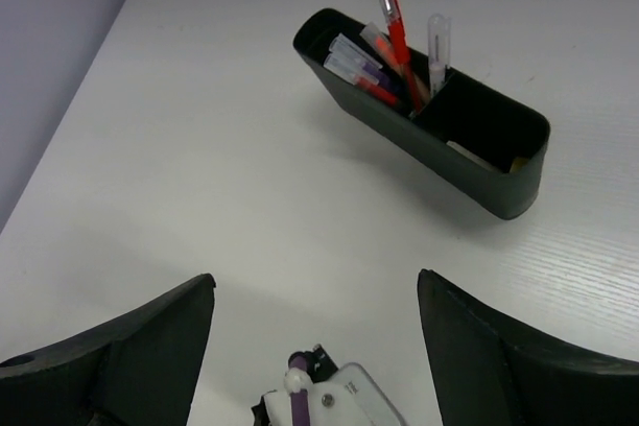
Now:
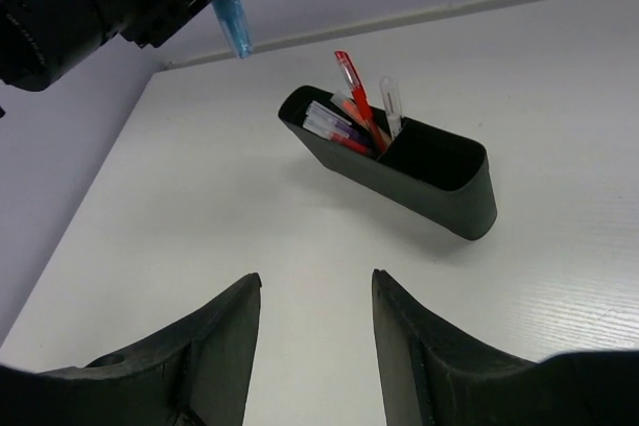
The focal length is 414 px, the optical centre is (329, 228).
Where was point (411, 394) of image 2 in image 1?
on the gripper
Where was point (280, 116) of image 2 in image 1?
[295, 45]
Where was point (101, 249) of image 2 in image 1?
[86, 174]
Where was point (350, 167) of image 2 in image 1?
[373, 117]
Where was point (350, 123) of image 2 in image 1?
[381, 66]
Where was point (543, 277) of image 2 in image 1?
[582, 273]
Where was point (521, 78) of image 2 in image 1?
[592, 24]
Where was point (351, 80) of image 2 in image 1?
[389, 11]
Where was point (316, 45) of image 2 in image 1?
out of view
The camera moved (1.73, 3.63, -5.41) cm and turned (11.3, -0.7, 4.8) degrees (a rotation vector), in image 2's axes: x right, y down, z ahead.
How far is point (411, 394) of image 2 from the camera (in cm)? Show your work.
In image 1: it moves with the camera, so can't triangulate
Estimated depth ≈ 8.2 cm
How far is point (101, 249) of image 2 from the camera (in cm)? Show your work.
In image 1: (86, 174)
Lens distortion: small
Corrected for the turn = (86, 174) rotated by (-11.3, 0.7, -4.8) degrees = (93, 276)
Shift in y = 276 − 249 = 27 px
Pixels from centre = 276 − 228 = 48 px
Depth = (focal length × move down − pixels from centre × move ahead) / shift = (414 × 3.63 − 48 × (-5.41)) / 27 = (1502.82 − (-259.68)) / 27 = 1762.5 / 27 = 65.3 cm
